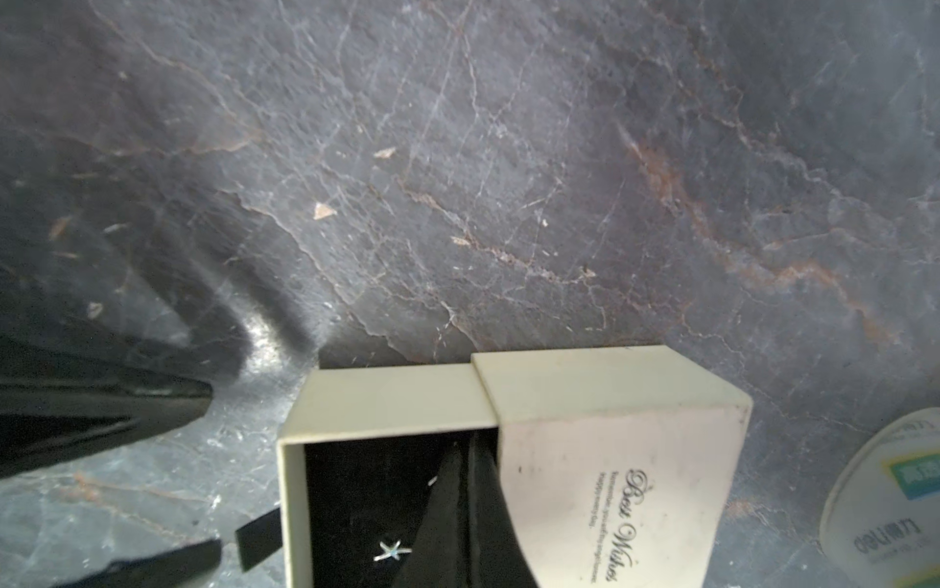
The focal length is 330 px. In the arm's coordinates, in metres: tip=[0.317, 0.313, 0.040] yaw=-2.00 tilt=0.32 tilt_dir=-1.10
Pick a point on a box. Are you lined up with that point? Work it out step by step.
Box: at (622, 427)
Spot straight below the gripper: (449, 414)
Offset right in the image ≈ 0.041 m
Offset up in the image ≈ 0.016 m, ignoring height (the point only appears below the landing spot because of the viewpoint)
Image right, in the arm's axes = (cos(yaw), sin(yaw)) = (cos(-2.00), sin(-2.00)) = (-0.416, -0.909)
Image up, in the arm's axes = (-sin(yaw), cos(yaw)) = (0.909, -0.416)
Move = offset right * image right + offset up * image up = 0.041 * (-0.416, -0.909) + 0.016 * (0.909, -0.416) = (-0.003, -0.044) m
Goal = tip + move = (0.317, 0.313) + (-0.003, -0.044) = (0.314, 0.269) m
Distance to move = sqrt((-0.003)^2 + (-0.044)^2) = 0.044 m
Lined up (within 0.02 m)? 0.044 >= 0.02, so no
